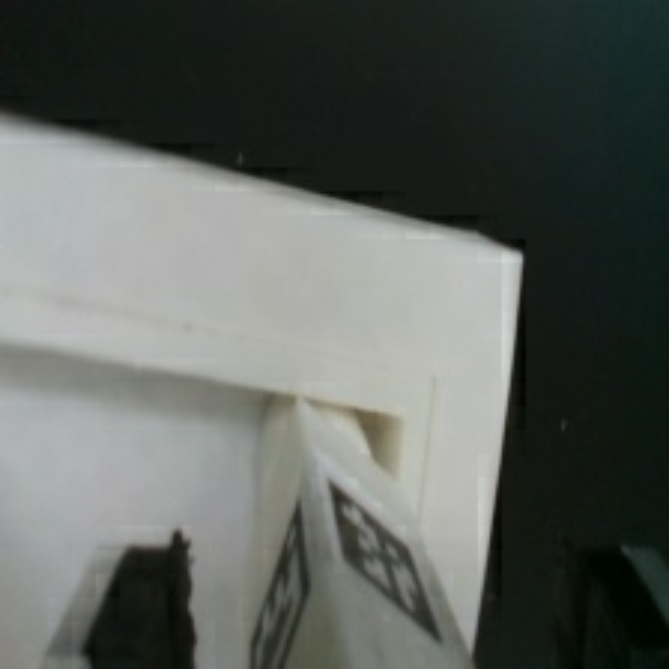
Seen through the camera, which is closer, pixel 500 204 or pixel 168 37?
pixel 168 37

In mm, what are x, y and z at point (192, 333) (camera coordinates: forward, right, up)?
(110, -34, 0)

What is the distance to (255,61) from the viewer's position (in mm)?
133

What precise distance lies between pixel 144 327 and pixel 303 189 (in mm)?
51

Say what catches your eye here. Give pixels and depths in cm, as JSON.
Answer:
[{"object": "tagged leg", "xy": [365, 554], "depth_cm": 8.4}, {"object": "tabletop", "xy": [440, 114], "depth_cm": 14.3}]

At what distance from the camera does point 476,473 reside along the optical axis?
0.418 ft

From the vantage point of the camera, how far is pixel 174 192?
10.6 centimetres

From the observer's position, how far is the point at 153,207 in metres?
0.11

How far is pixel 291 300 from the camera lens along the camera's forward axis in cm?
11.3

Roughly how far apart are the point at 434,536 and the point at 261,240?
0.210 ft

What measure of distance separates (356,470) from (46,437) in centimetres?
9.4

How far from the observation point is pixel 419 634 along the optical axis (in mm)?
78

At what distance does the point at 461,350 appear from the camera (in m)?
0.12

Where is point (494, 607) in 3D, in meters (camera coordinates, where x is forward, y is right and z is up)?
(0.168, 0.055, -0.056)

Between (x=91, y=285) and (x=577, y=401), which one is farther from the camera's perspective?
(x=577, y=401)

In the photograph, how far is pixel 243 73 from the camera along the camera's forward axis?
133 mm

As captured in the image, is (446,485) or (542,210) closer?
(446,485)
